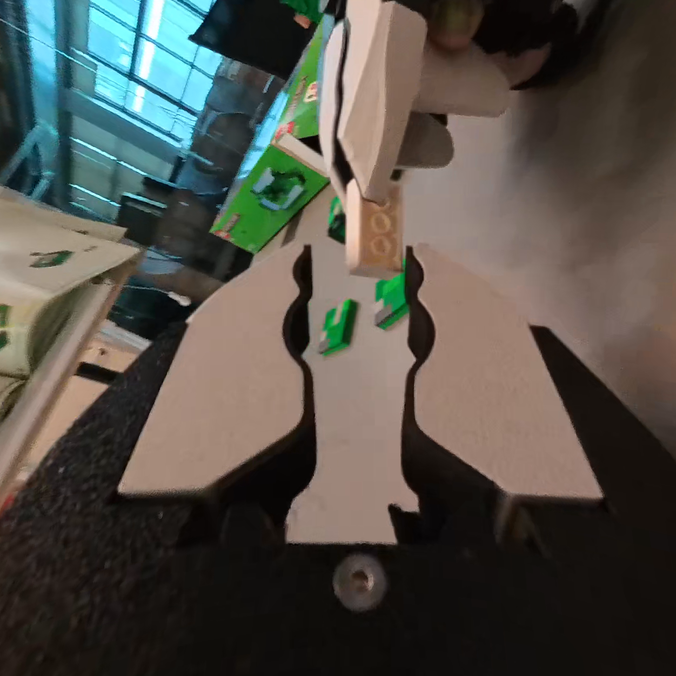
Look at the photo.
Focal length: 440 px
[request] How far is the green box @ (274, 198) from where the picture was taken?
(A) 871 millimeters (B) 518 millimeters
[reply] B
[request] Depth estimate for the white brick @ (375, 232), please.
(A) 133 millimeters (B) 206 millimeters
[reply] A
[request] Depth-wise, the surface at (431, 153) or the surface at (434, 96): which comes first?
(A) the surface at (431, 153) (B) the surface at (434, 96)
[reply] B
